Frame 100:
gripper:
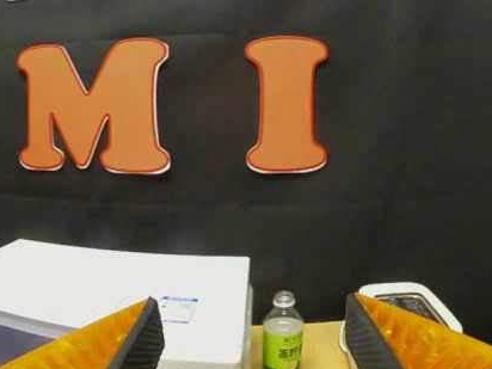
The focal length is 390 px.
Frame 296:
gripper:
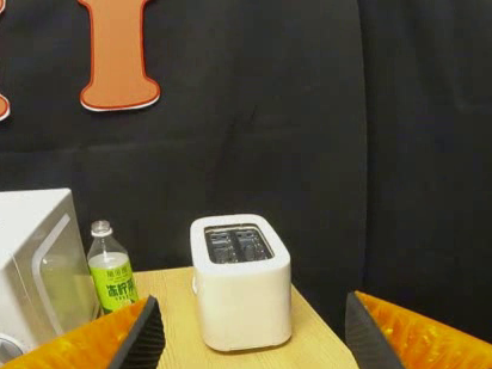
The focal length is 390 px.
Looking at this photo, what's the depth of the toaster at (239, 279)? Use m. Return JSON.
{"value_m": 0.460}
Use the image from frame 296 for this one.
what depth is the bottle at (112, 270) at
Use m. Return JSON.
{"value_m": 0.530}
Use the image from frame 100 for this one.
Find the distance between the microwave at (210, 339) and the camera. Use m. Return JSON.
{"value_m": 0.362}
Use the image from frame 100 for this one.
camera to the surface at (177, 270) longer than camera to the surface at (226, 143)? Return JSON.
{"value": false}
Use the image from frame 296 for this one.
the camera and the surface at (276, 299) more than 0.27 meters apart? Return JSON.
{"value": true}
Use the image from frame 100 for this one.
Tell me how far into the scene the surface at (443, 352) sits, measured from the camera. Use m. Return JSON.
{"value_m": 0.099}
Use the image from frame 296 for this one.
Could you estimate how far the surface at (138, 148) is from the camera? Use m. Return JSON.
{"value_m": 0.768}
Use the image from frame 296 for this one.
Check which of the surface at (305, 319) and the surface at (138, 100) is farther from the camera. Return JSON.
{"value": "surface at (138, 100)"}
